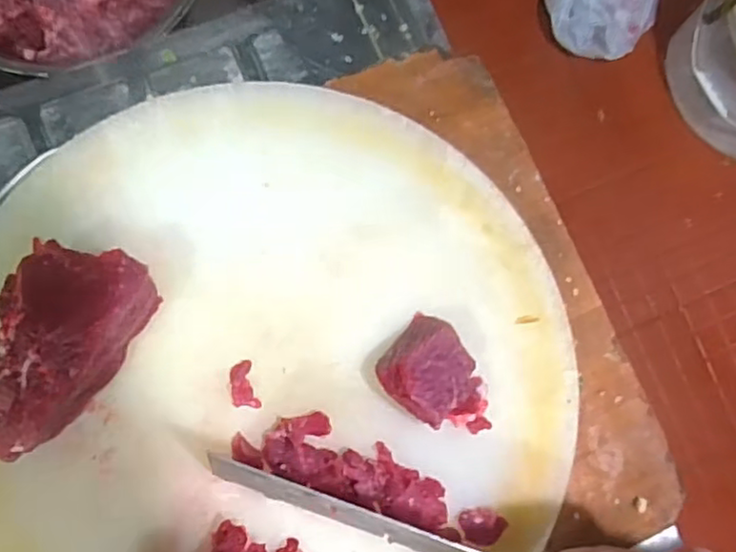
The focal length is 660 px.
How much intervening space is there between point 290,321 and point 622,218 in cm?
114.1

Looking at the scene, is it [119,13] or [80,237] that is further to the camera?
[119,13]

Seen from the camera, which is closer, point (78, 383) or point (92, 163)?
point (78, 383)

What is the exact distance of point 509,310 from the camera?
0.459m

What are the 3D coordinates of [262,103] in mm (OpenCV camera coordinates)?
(-74, -118, 470)

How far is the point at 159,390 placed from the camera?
421mm

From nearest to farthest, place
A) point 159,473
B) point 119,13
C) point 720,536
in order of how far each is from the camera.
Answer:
point 159,473
point 119,13
point 720,536

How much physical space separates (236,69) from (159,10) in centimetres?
12.3

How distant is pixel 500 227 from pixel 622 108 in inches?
45.28

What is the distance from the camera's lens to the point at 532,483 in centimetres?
43.7

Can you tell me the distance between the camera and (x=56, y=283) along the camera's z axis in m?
0.379

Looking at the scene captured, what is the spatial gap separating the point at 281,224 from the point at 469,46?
1103mm

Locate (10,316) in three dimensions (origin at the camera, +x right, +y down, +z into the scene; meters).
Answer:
(-0.205, 0.023, 0.371)

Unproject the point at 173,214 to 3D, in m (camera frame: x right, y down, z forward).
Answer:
(-0.133, -0.040, 0.450)

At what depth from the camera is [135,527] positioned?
403 mm

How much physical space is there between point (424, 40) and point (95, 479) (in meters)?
0.426

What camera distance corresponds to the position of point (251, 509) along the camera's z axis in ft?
1.355

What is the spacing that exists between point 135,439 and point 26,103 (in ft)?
0.969

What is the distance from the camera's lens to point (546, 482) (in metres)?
0.441

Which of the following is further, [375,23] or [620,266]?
[620,266]

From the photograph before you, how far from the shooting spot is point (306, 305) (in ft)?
1.472

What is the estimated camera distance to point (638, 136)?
1.483 metres

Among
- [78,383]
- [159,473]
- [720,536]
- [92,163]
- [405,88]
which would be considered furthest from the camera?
[720,536]
